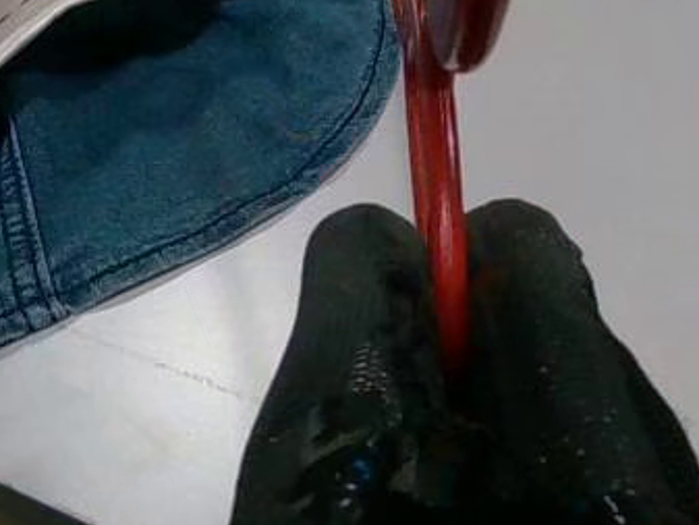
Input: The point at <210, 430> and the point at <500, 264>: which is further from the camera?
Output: the point at <210, 430>
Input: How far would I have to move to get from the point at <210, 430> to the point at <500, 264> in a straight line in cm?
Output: 13.8 centimeters
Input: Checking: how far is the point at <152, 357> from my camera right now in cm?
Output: 21.9 centimeters
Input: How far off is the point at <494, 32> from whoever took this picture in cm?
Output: 6.4 centimeters
